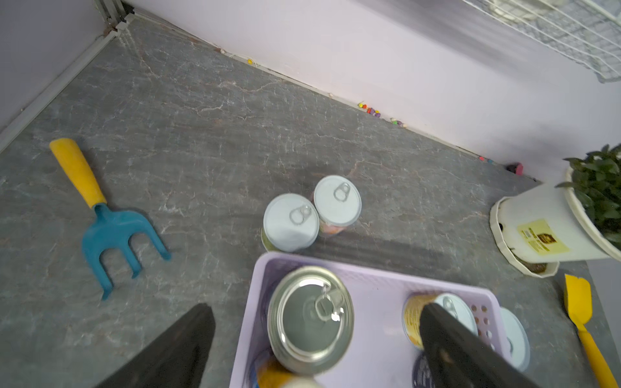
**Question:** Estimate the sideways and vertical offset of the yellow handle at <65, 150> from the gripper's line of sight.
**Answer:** Left 32.5 centimeters and up 0.4 centimeters

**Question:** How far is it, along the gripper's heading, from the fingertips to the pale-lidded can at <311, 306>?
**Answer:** ~7.7 centimeters

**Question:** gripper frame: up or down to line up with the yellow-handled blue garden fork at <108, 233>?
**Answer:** Down

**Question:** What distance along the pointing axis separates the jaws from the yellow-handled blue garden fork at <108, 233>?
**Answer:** ~16.0 centimeters

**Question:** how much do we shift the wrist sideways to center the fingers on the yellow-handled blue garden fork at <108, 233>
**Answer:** Left 25.7 centimeters

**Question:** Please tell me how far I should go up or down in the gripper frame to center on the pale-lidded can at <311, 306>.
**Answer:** Down 9.8 centimeters

